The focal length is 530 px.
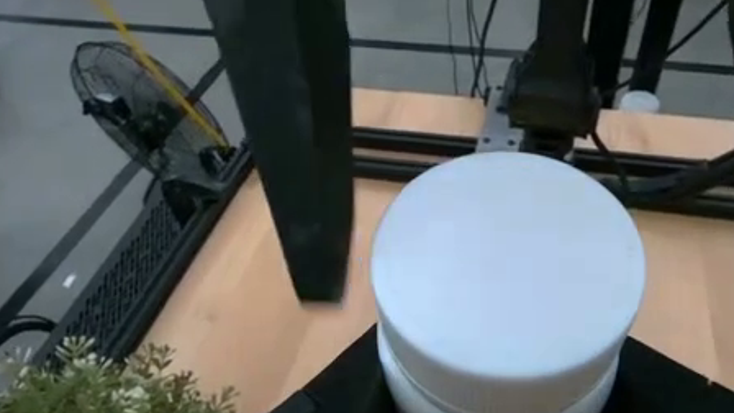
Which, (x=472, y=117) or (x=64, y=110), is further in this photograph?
(x=64, y=110)

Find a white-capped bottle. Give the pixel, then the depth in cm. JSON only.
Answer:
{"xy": [502, 320], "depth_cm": 5.3}

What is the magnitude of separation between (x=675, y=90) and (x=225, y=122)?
182.7 centimetres

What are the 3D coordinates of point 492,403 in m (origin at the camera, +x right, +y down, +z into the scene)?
(0.014, 0.022, 0.057)

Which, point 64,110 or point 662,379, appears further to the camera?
point 64,110

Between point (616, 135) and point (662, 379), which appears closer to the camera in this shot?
point (662, 379)

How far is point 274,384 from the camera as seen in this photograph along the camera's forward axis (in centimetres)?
48.2

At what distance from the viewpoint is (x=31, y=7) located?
10.930ft

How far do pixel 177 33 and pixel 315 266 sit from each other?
308.2 centimetres

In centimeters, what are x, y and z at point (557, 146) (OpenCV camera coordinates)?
(20.6, -6.5, 55.6)

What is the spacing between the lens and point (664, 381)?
0.227 ft

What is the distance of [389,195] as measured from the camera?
0.630m

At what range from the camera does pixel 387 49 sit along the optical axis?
8.426 feet

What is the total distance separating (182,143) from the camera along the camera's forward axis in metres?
1.761

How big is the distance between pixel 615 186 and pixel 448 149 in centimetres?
20.1

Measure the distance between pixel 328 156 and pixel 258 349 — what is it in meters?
0.475

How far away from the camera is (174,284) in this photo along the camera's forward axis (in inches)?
22.86

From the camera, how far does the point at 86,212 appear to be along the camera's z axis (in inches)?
79.40
